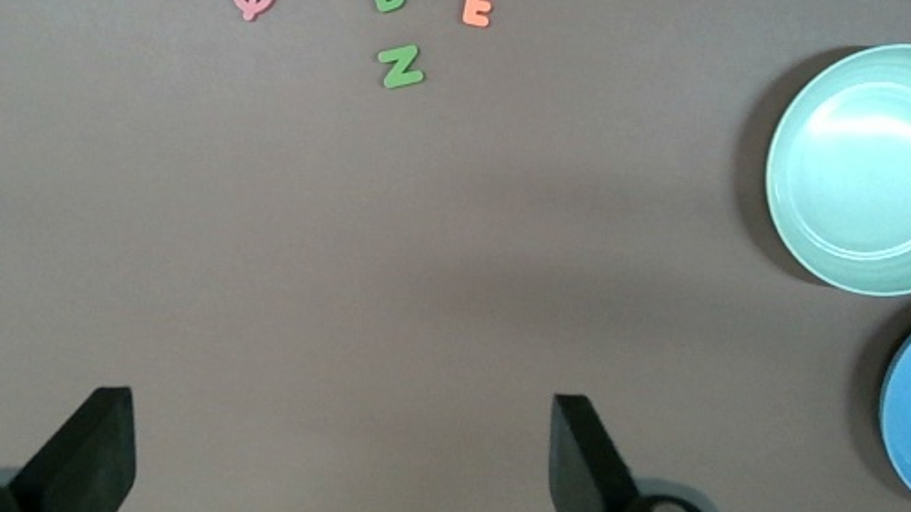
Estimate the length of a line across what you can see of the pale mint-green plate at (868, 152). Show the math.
Actual span ≈ 19.1 cm
Edges: (867, 50), (867, 293)
Span in the image = 293 - 50 = 243 px
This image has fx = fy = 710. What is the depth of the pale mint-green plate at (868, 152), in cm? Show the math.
Distance = focal length · actual span / span in the image = 710 · 19.1 / 243 = 55.8 cm
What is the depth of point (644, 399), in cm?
59.4
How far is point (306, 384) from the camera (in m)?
0.599
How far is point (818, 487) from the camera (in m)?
0.599
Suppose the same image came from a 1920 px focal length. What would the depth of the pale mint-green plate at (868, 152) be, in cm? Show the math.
Distance = focal length · actual span / span in the image = 1920 · 19.1 / 243 = 150.9 cm
